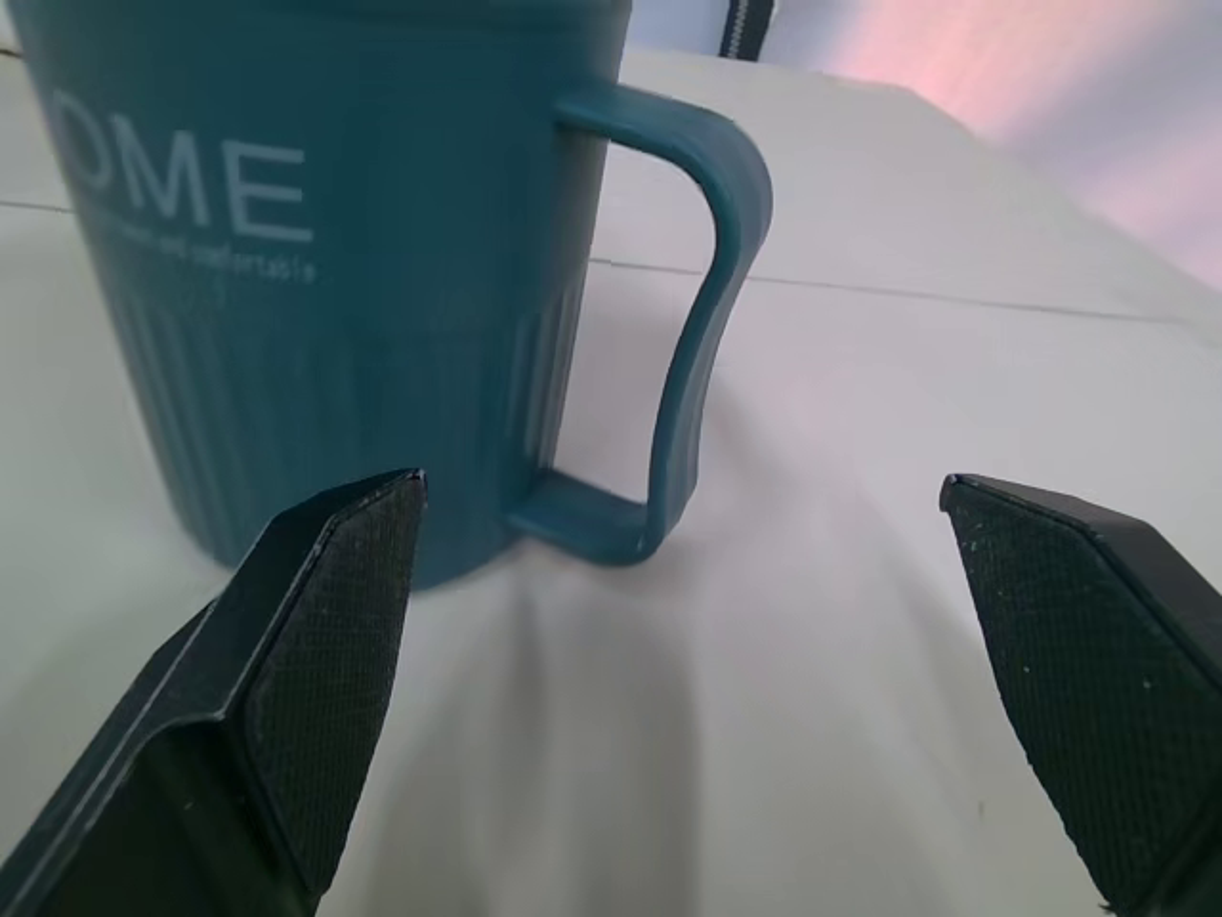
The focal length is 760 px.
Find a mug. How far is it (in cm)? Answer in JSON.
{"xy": [329, 209], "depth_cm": 9.0}
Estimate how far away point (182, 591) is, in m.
0.143
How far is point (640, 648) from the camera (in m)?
0.148
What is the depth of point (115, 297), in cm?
10.7
